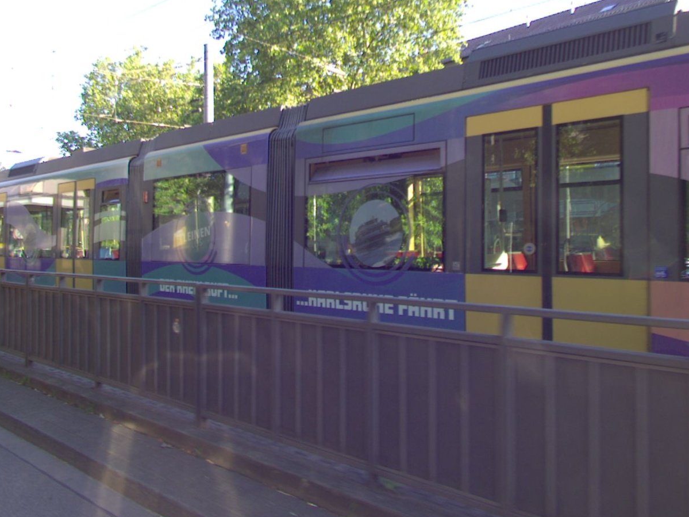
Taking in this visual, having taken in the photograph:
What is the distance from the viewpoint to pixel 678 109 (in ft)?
14.3

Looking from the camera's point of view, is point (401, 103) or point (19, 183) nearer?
point (401, 103)

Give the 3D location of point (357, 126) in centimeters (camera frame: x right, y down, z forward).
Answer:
(13, -142, 628)

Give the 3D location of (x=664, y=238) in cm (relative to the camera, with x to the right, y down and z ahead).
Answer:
(236, -15, 439)

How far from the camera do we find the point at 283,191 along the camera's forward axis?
22.9 ft

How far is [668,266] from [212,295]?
548 cm

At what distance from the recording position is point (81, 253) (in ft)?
33.8

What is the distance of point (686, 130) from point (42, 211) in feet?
36.2

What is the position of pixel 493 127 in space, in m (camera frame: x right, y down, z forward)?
(1.33, -1.14, 5.19)

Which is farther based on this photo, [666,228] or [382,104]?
[382,104]

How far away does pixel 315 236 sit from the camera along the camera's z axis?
6.60m

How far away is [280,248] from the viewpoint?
7005 millimetres

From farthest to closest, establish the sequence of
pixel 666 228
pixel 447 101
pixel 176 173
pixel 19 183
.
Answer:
pixel 19 183
pixel 176 173
pixel 447 101
pixel 666 228

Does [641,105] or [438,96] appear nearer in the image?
[641,105]

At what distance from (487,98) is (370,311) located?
239 cm

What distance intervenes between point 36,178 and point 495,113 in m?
10.2

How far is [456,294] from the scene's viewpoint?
551 centimetres

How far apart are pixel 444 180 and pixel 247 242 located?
291 centimetres

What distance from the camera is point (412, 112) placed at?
5.80m

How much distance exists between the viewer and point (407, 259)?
5757 mm

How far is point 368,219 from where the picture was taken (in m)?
6.19

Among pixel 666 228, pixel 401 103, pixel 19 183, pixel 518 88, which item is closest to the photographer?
pixel 666 228

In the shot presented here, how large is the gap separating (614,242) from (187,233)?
5.68m
